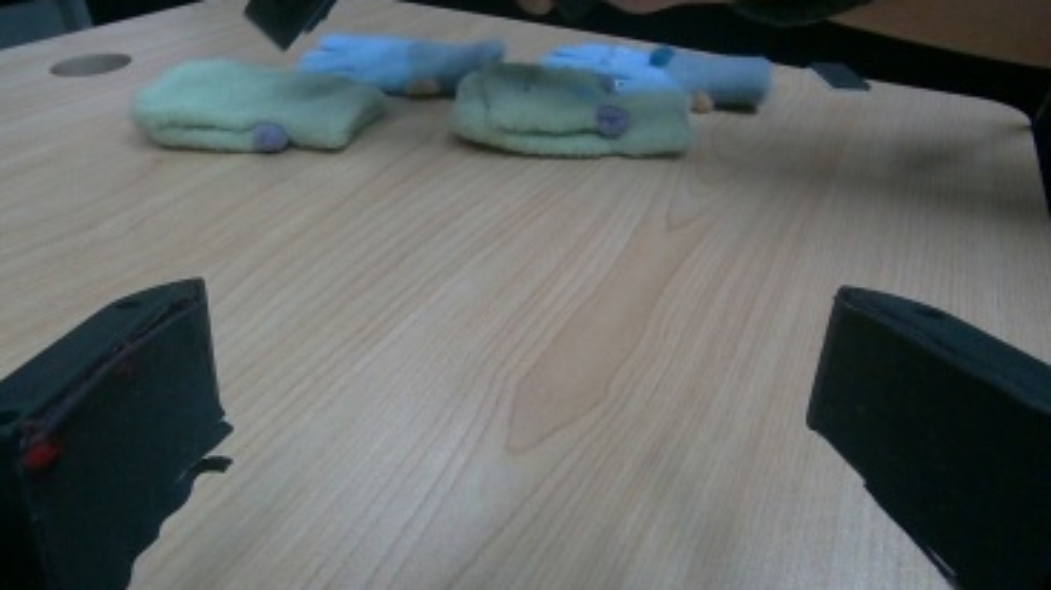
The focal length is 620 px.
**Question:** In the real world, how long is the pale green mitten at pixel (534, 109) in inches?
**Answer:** About 4.4 in

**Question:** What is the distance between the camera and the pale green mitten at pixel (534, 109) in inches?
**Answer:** About 11.1 in

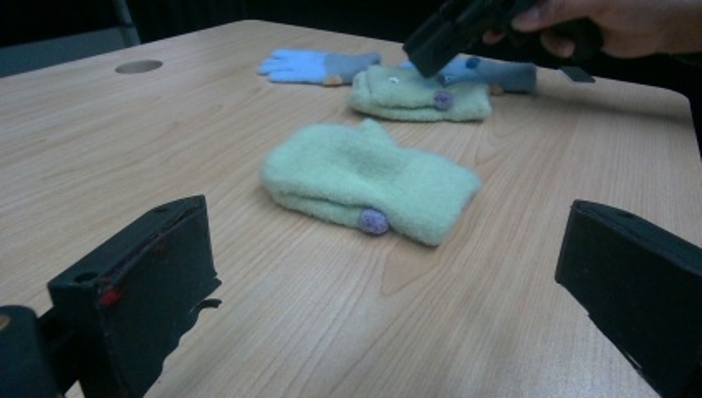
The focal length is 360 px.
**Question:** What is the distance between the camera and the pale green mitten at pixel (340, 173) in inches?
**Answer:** About 7.5 in

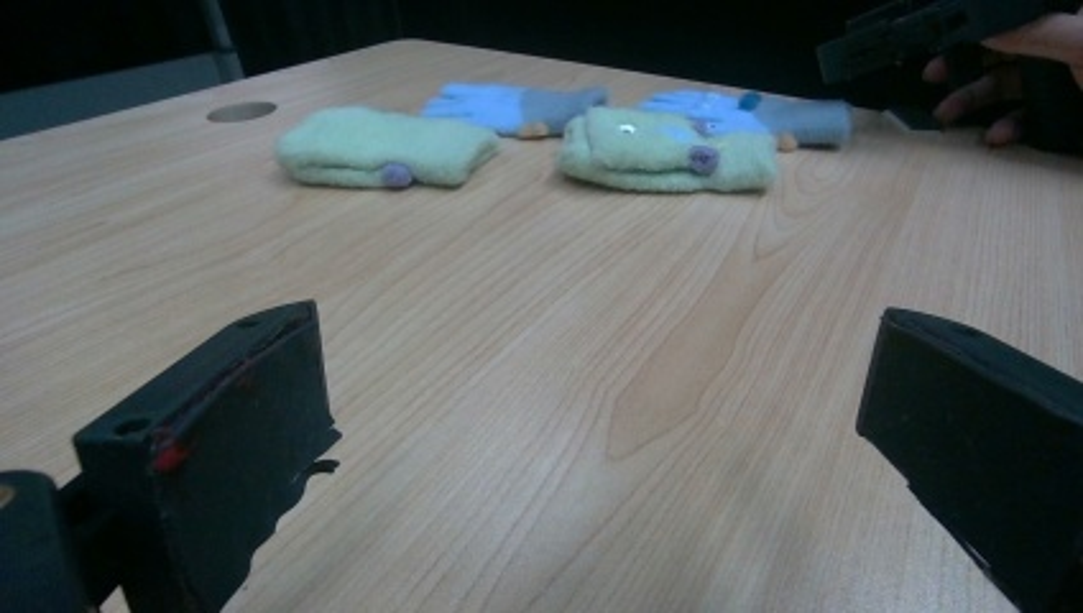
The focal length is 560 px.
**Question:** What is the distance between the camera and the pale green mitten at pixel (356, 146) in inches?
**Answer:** About 11.7 in

